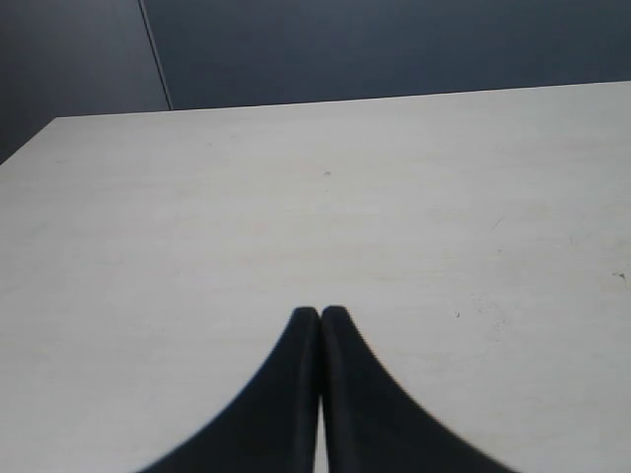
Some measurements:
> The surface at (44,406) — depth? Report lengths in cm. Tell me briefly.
From the viewpoint of this photo, the surface at (44,406) is 31.6 cm away.
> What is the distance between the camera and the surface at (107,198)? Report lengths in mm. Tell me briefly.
The surface at (107,198) lies at roughly 526 mm from the camera.
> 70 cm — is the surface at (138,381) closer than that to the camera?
Yes.
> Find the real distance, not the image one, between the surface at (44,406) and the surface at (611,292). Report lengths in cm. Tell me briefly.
The distance of the surface at (44,406) from the surface at (611,292) is about 39.9 cm.
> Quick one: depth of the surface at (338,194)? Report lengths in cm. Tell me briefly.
Relative to the camera, the surface at (338,194) sits at a depth of 49.8 cm.
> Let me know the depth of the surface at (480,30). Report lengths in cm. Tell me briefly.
From where the picture was taken, the surface at (480,30) is about 88.0 cm away.
